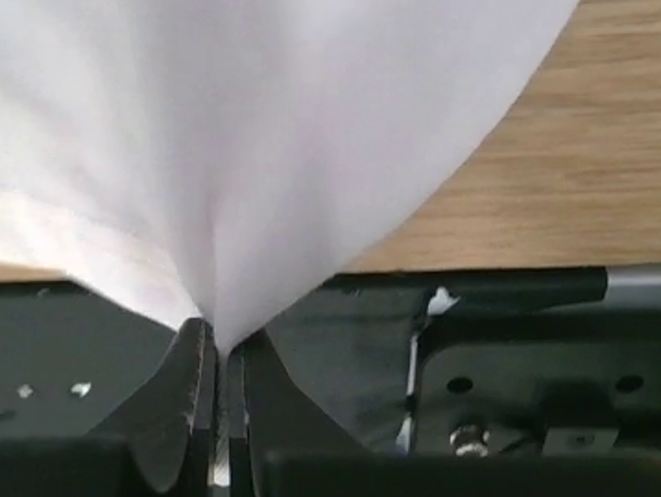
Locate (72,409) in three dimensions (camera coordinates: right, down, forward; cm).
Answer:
(-7.5, 4.7, 20.2)

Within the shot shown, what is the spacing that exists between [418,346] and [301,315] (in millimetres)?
31

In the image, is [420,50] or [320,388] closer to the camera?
[420,50]

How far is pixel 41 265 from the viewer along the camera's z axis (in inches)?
6.61

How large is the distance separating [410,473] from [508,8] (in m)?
0.12

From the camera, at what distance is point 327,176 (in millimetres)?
154

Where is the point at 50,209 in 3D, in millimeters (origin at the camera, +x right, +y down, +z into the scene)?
(-64, -9, 158)

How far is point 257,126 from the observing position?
0.15m

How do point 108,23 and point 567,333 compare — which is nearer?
point 108,23

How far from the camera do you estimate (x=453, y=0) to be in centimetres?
13.2

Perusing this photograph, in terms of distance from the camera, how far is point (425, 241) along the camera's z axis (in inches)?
6.63

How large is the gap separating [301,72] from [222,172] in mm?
27

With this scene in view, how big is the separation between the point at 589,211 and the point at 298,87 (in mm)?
70

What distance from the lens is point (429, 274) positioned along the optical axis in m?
0.18

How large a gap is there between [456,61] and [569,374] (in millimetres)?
90

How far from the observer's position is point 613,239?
0.17m

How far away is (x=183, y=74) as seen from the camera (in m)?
0.14

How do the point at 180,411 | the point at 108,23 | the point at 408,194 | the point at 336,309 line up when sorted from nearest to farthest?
the point at 180,411 → the point at 108,23 → the point at 408,194 → the point at 336,309

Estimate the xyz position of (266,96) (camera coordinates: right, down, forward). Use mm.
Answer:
(-13, -30, 143)

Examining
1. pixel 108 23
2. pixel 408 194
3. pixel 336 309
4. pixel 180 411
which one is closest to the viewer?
pixel 180 411

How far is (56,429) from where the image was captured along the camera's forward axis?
20.7 cm

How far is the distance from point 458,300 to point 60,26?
0.357 feet

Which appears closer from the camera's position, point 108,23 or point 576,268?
point 108,23
